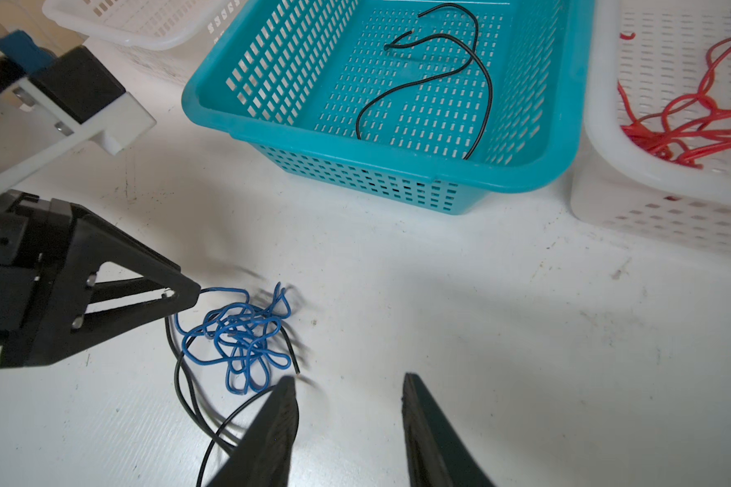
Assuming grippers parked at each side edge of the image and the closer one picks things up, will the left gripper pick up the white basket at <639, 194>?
no

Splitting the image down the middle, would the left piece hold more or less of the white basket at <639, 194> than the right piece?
less

